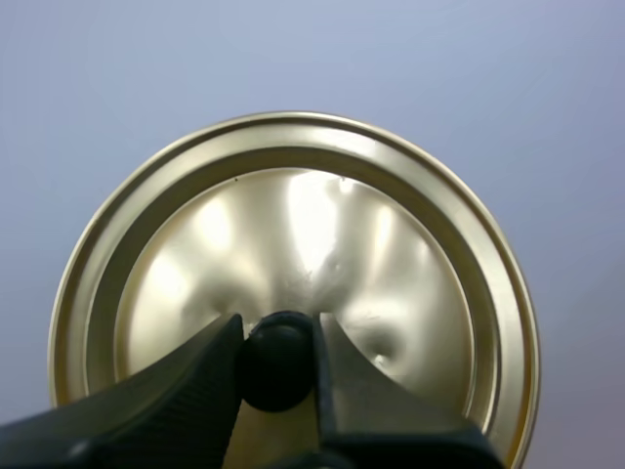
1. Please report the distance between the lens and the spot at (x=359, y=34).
Around 33.3 cm.
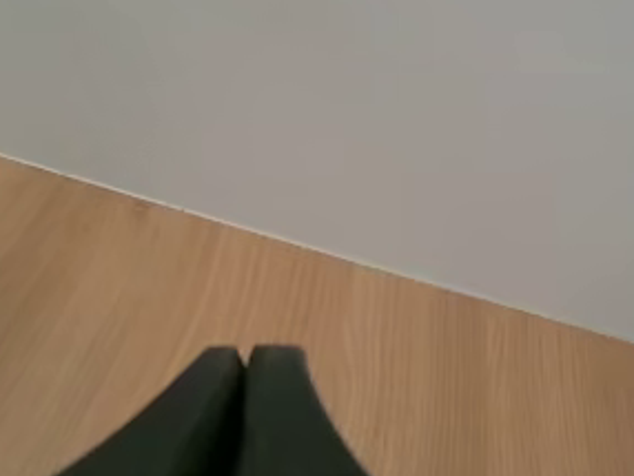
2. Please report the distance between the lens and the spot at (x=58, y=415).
Around 39.2 cm.
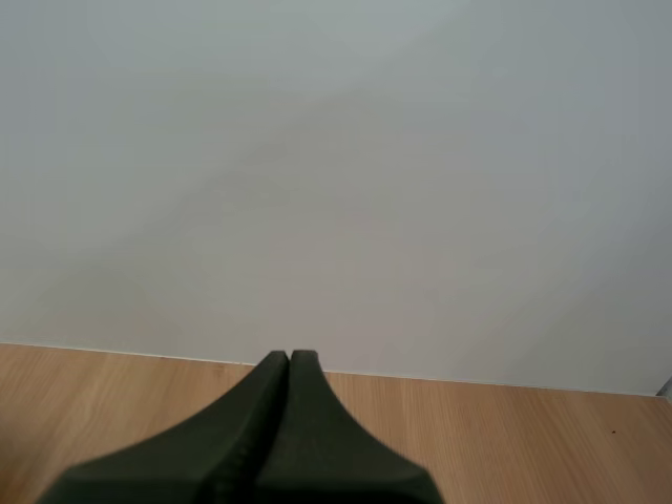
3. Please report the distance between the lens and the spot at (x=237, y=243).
Around 38.5 cm.
